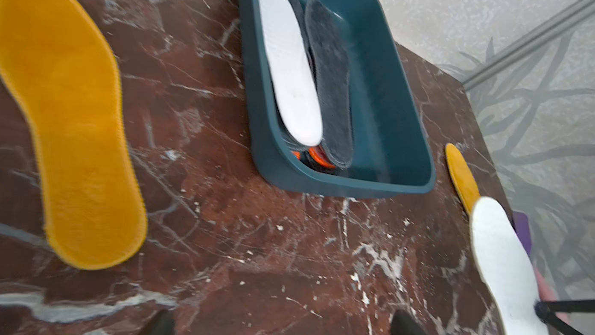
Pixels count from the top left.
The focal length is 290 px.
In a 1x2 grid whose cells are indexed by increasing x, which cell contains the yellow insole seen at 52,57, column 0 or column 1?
column 0

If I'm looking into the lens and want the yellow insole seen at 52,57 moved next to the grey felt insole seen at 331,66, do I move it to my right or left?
left

